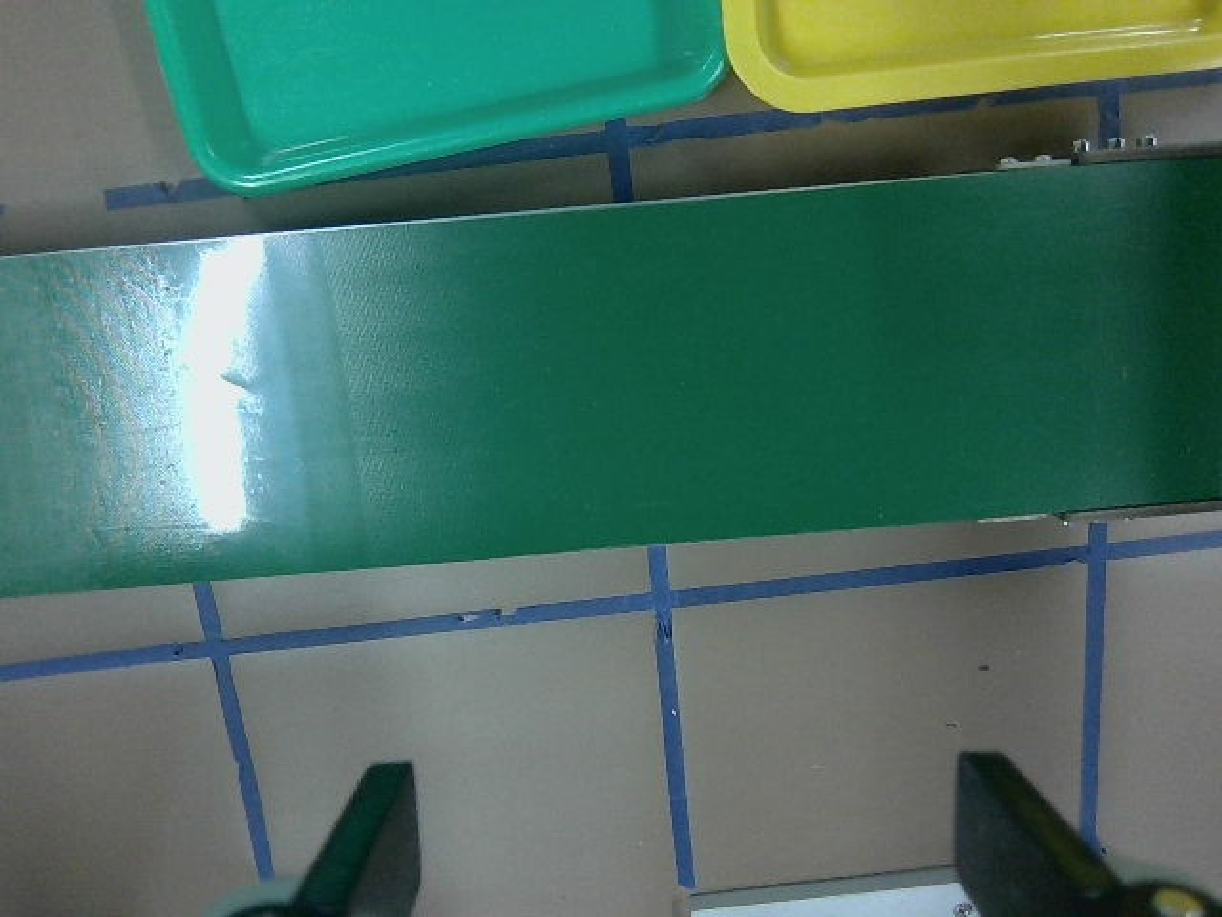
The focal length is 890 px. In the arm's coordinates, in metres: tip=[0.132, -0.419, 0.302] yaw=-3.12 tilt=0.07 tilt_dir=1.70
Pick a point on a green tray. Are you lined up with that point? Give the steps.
Green tray: pixel (294, 94)
Where the gripper would land: (638, 493)
Offset right in the image ≈ -0.156 m
Offset up in the image ≈ 0.183 m
Image right, in the arm's axes = (cos(yaw), sin(yaw)) = (cos(-3.12), sin(-3.12)) = (-1.000, -0.022)
Image up, in the arm's axes = (-sin(yaw), cos(yaw)) = (0.022, -1.000)
Move = offset right * image right + offset up * image up = -0.156 * (-1.000, -0.022) + 0.183 * (0.022, -1.000) = (0.160, -0.180) m
New position = tip + move = (0.132, -0.419) + (0.160, -0.180) = (0.292, -0.599) m
Distance to move = sqrt(0.160^2 + (-0.180)^2) = 0.241 m
Lined up (within 0.02 m)? 0.241 >= 0.02, so no
